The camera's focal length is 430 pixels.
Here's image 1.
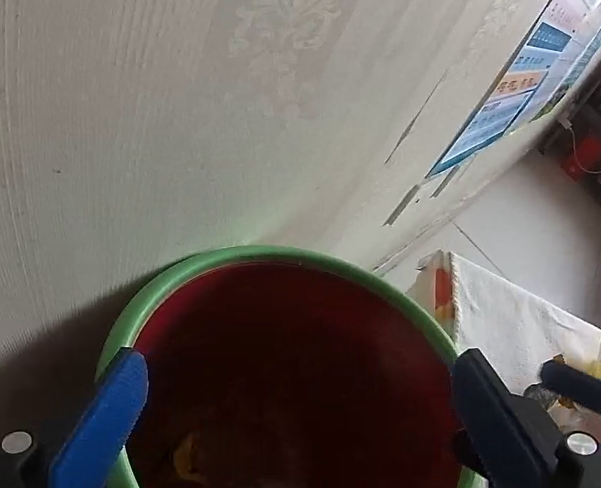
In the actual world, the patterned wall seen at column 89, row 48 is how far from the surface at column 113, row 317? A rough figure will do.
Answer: 190 millimetres or so.
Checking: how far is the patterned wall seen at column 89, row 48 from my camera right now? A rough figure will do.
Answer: 113 millimetres.
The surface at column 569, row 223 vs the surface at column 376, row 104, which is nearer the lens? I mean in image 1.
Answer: It's the surface at column 376, row 104.
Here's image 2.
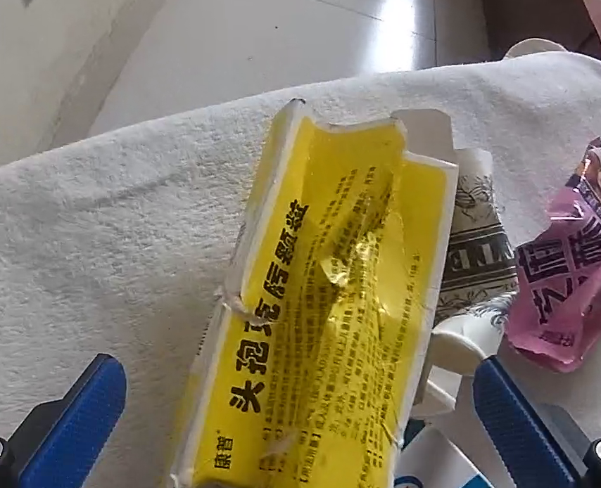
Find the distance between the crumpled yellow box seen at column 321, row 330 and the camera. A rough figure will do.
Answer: It's 98 millimetres away.
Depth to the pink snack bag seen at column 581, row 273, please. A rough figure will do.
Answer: About 140 millimetres.
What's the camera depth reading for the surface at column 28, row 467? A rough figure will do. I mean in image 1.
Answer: About 62 millimetres from the camera.
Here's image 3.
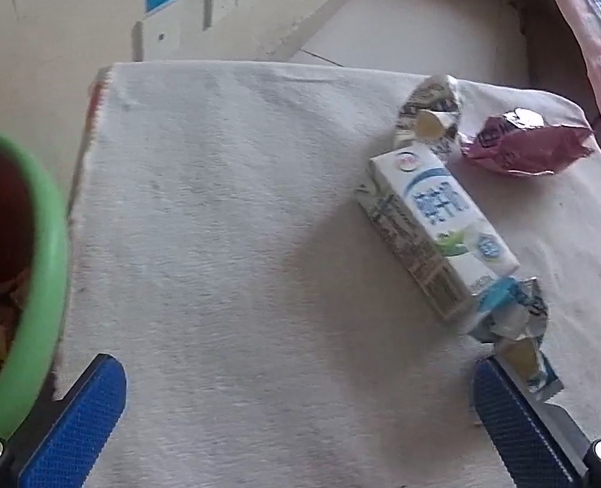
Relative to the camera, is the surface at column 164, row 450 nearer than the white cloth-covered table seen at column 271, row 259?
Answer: Yep
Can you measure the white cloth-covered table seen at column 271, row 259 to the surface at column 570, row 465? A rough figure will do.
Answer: The distance is about 215 millimetres.
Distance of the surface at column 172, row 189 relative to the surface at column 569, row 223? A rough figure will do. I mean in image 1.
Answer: roughly 1973 millimetres
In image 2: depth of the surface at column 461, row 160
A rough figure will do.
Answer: Roughly 133 millimetres from the viewpoint.
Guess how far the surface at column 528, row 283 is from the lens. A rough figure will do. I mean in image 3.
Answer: Its depth is about 223 millimetres.
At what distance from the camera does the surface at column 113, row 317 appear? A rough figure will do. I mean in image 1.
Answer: It's roughly 259 millimetres from the lens.
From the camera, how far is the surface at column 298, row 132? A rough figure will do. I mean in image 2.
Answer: Roughly 121 millimetres.
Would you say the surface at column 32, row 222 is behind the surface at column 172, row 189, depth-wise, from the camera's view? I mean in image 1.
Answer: Nope
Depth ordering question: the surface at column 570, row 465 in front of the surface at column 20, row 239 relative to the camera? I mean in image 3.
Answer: Yep
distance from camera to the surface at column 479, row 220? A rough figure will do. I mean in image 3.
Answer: Roughly 262 millimetres.
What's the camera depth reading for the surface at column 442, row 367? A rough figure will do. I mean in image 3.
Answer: Around 246 millimetres.
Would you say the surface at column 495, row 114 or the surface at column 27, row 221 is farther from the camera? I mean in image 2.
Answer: That's the surface at column 495, row 114.
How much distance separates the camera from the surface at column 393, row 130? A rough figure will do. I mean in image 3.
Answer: About 350 millimetres.
